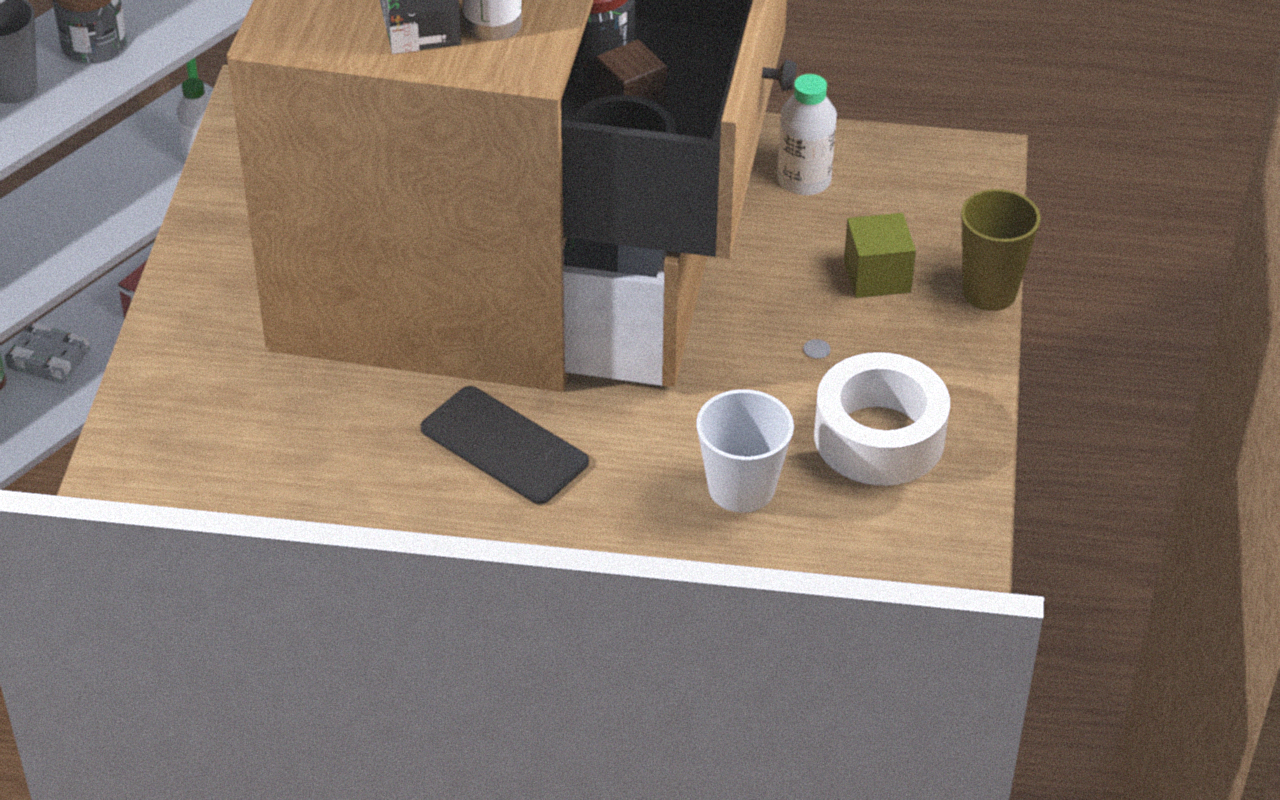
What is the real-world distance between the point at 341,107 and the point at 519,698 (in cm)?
50.4

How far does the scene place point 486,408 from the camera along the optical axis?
2295mm

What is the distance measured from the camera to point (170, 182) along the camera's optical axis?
3545 mm

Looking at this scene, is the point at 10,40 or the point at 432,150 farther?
the point at 10,40

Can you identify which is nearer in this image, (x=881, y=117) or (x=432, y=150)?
(x=432, y=150)

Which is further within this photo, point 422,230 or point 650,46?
point 650,46

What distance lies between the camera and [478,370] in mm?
2321

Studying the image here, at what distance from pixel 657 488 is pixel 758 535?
101mm

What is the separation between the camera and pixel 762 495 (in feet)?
7.248

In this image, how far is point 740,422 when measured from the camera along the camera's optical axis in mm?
2231

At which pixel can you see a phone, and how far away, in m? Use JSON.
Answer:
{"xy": [505, 444], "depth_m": 2.265}

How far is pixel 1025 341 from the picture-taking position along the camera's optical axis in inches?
145.89

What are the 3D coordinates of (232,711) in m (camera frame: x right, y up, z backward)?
(-0.337, -0.257, -2.147)

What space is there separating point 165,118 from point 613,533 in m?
1.653

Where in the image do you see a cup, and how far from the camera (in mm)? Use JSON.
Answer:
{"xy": [996, 246], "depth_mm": 2329}

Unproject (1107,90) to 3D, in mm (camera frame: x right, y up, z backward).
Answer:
(739, 489, -4105)

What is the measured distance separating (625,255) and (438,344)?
0.732ft

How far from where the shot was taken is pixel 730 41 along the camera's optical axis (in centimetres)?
239.6

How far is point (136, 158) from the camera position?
11.743 feet
